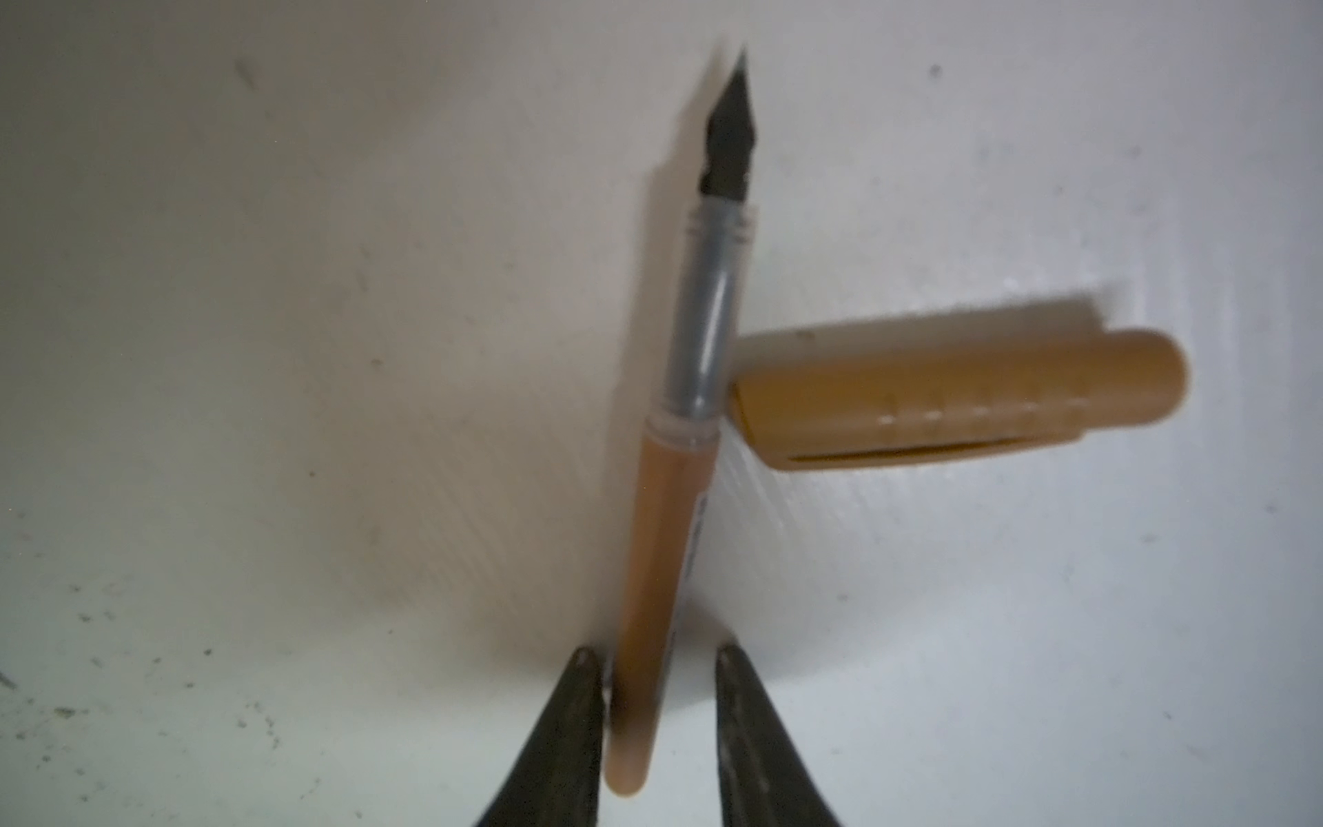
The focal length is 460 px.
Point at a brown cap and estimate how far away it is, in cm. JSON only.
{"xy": [971, 400], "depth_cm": 6.3}
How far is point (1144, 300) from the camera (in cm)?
6.3
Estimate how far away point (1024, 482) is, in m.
0.074
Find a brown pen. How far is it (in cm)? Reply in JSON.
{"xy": [677, 460], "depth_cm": 7.0}
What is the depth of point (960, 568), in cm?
8.1
